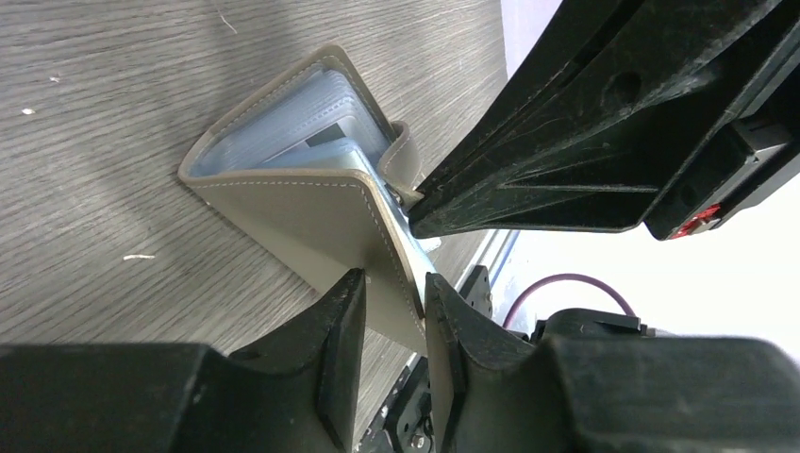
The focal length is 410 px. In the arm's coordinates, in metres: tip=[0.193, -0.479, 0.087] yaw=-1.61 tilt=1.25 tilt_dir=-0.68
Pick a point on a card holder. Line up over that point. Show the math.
Card holder: at (331, 148)
Spot straight below the gripper: (263, 268)
Offset right in the image ≈ -0.023 m (measured in the arm's xy plane; from this camera angle, the point appears right of the landing spot)
Offset up in the image ≈ 0.044 m
Image right, in the arm's axes = (cos(yaw), sin(yaw)) = (cos(-1.61), sin(-1.61)) = (-0.039, -0.999)
Image up, in the arm's axes = (-sin(yaw), cos(yaw)) = (0.999, -0.039)
Move = offset right × image right + offset up × image up = -0.023 × (-0.039, -0.999) + 0.044 × (0.999, -0.039) = (0.045, 0.021) m
Goal = tip + move = (0.193, -0.479) + (0.045, 0.021) = (0.238, -0.458) m
Length of the move = √(0.045² + 0.021²) = 0.050 m
Lined up before the move (within 0.02 m)? 0.050 ≥ 0.02, so no
